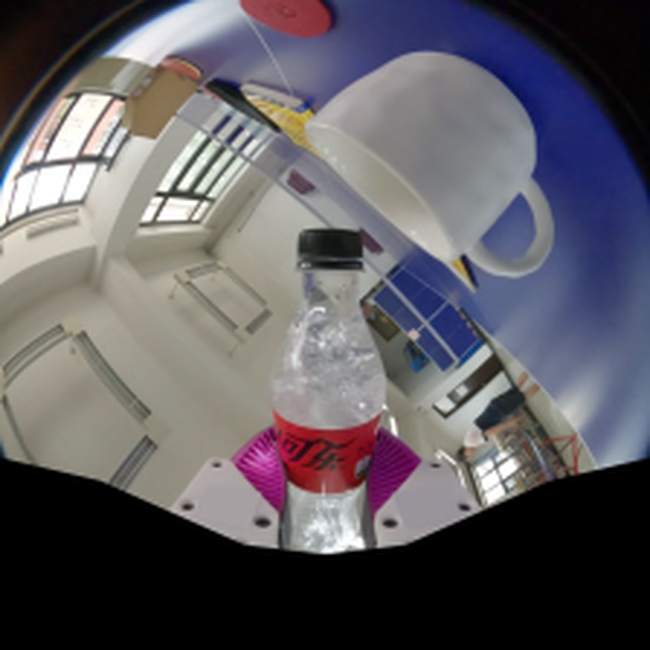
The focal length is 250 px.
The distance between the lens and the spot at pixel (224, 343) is 14.0 feet.
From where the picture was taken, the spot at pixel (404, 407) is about 24.4 feet away.
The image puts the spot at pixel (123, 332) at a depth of 8.7 feet.
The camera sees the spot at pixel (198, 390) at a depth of 9.8 feet.
